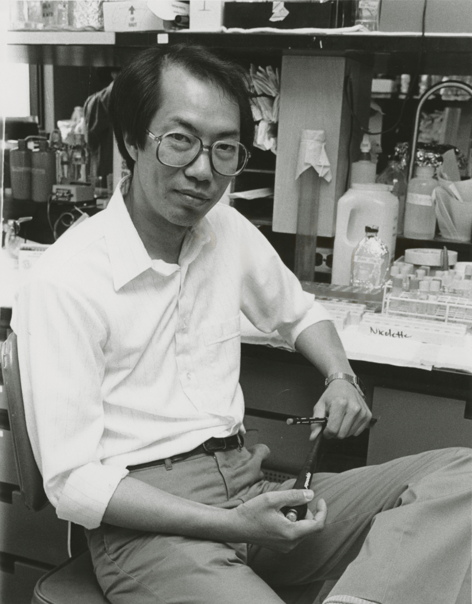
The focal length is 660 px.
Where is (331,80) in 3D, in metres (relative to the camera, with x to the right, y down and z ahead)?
(0.31, -0.72, 2.17)

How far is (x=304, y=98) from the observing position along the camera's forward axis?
2211 millimetres

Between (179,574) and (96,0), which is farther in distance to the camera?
(96,0)

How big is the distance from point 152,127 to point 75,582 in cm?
87

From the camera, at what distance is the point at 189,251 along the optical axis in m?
1.43

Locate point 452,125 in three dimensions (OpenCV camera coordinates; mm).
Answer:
(824, -669, 2523)

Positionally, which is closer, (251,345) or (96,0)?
(251,345)

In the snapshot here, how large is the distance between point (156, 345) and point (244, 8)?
1.20 meters

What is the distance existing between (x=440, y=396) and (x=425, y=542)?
561mm

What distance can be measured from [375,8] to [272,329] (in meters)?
1.10

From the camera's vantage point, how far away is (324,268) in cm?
234

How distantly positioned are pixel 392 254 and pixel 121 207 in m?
1.17

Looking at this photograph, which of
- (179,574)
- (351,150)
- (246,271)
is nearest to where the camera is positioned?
(179,574)

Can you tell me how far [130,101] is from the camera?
133cm

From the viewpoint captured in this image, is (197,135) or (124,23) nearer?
(197,135)

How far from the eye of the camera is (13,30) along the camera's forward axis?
2268mm

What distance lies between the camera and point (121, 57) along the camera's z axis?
2.26 m

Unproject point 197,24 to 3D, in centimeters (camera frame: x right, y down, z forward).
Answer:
(-12, -85, 204)

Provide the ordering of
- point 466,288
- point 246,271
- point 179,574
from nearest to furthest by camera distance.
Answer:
point 179,574, point 246,271, point 466,288

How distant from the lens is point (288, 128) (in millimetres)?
2252

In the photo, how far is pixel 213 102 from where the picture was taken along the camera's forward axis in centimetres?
128

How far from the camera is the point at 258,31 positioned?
77.2 inches

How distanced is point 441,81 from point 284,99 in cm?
64
